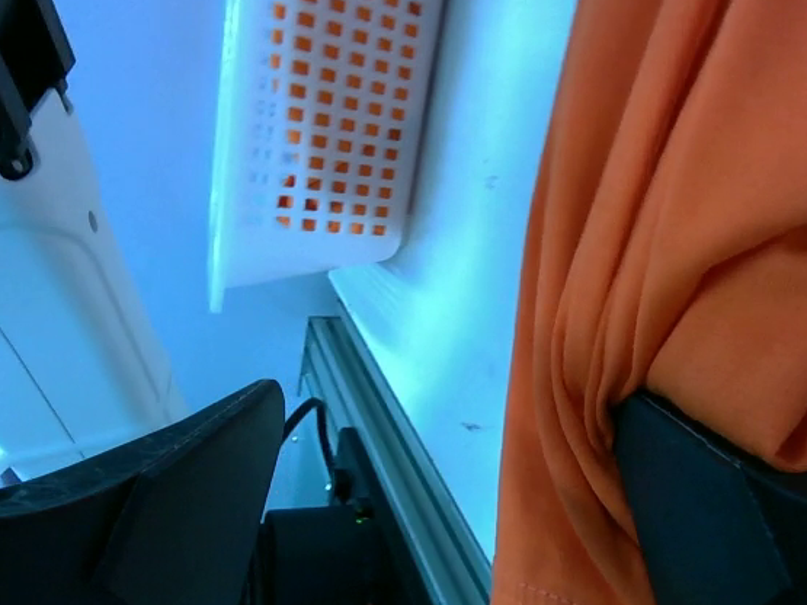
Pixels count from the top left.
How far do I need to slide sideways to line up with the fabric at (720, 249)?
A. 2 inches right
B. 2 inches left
A.

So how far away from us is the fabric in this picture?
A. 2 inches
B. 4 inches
B.

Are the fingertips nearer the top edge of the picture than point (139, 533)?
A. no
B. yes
B.

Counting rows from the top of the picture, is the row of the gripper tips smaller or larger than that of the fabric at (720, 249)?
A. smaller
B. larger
B.

